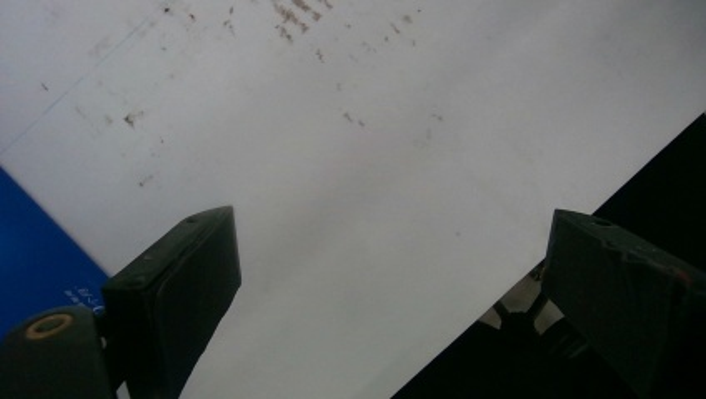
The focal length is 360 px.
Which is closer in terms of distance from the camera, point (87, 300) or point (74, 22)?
point (87, 300)

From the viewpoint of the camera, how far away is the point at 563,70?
0.802ft

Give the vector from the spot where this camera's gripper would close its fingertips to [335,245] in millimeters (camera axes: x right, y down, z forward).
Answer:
(-22, 23, 131)

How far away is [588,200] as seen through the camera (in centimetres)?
24.8

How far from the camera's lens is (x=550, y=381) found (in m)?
0.369

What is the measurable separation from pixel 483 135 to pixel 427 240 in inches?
3.18

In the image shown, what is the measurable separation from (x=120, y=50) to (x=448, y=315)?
0.923ft

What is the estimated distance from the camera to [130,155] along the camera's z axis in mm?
238

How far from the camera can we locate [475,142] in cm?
24.5

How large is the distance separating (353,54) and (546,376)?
0.372m

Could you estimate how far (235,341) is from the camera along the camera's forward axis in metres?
0.245

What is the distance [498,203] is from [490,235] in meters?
0.022

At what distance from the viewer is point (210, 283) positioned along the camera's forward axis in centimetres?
8.3

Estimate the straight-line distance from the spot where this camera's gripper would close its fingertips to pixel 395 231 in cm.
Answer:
13.4

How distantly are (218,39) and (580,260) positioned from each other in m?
0.241

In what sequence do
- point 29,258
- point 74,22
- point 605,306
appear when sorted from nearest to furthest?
point 605,306
point 29,258
point 74,22

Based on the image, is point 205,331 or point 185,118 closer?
point 205,331

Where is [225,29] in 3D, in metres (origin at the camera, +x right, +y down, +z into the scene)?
(-0.084, -0.113, 0.236)

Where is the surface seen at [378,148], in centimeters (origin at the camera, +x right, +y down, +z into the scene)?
(1.7, -3.4, 24.3)

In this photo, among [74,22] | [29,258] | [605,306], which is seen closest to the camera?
[605,306]

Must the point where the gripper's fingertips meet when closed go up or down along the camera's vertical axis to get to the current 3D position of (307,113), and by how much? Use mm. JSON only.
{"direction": "up", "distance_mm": 65}

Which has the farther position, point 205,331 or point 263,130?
point 263,130

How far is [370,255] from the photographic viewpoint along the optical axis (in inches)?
9.65

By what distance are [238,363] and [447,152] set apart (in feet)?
0.661

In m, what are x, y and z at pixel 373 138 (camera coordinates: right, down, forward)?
(0.014, -0.041, 0.242)

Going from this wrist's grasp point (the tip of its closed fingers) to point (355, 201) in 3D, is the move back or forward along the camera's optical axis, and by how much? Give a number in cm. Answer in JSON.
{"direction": "forward", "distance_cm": 13.0}

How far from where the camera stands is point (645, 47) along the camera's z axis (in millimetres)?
246
